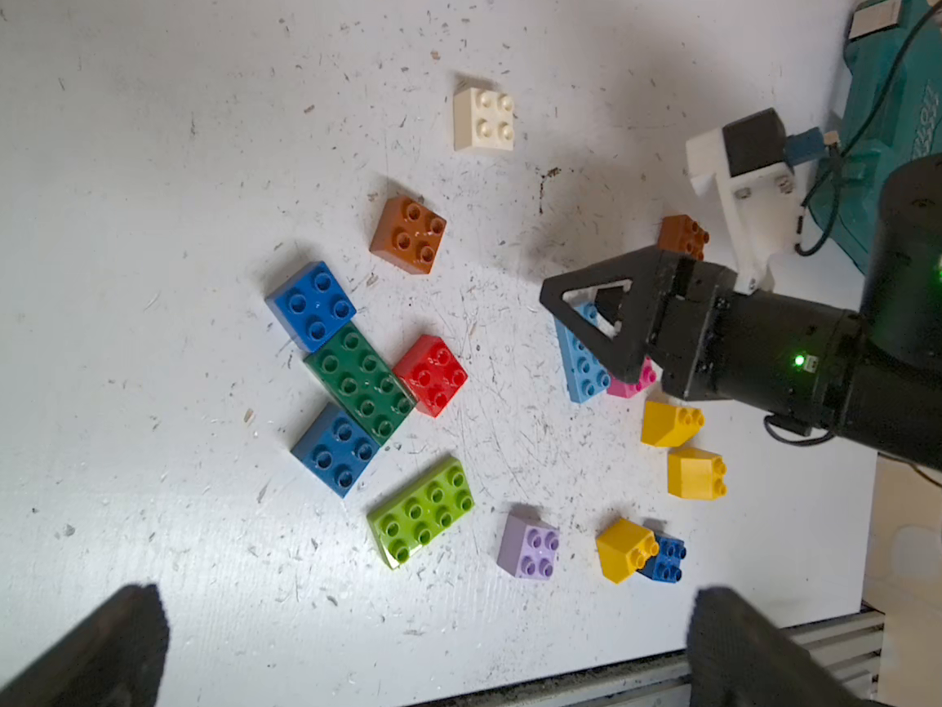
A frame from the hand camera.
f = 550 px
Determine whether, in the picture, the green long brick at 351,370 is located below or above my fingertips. Above.
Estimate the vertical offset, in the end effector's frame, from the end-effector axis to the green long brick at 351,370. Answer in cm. 7.1 centimeters down.
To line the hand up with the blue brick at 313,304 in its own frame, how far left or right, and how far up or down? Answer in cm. 5.6 centimeters left / 3.3 centimeters down.
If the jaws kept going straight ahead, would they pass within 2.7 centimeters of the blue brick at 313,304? No.
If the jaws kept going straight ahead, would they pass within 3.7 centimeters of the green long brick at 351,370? No.
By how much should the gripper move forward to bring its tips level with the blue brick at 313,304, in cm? About 17.9 centimeters.
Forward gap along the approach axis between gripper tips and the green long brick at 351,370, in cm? About 18.2 centimeters.
